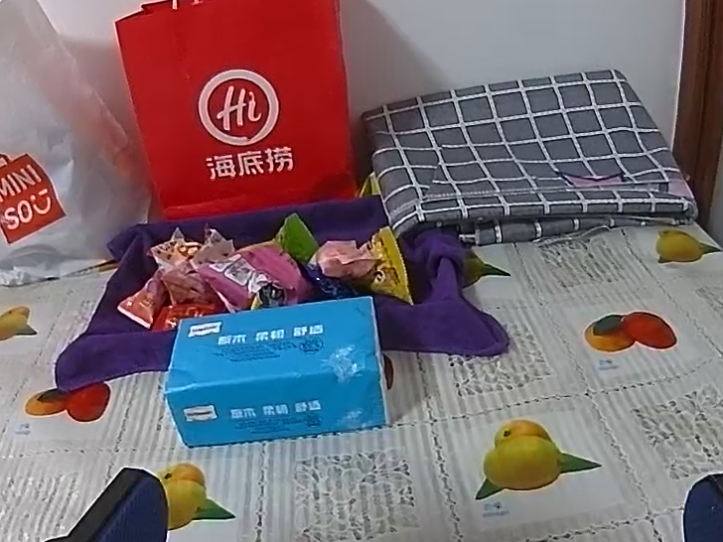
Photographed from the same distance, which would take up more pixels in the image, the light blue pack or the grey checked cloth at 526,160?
The grey checked cloth

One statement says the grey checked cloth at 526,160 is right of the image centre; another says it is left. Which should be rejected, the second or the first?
The second

